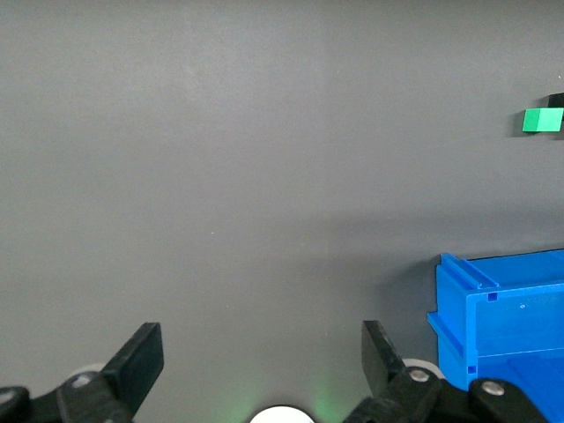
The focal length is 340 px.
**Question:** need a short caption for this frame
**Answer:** Gripper over a grey surface with blue bin

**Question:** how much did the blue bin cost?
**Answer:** Can't tell from a photo.

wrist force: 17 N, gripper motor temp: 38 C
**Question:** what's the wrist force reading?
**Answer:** 17 N

**Question:** What's the z-distance of the table at pixel (262, 353) from the camera? (Unit: inches)
**Answer:** 26.0

**Question:** Please tell me the depth of the surface at (234, 398) as seen from the camera. (Unit: inches)
**Answer:** 27.1

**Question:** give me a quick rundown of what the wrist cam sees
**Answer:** The view is mostly a plain grey surface, with black gripper fingers coming in from the bottom left and right. A blue plastic bin sits at the lower right, and a small green block with something black behind it is near the upper right edge. A bright white round shape with a greenish glow around it shows at the bottom.

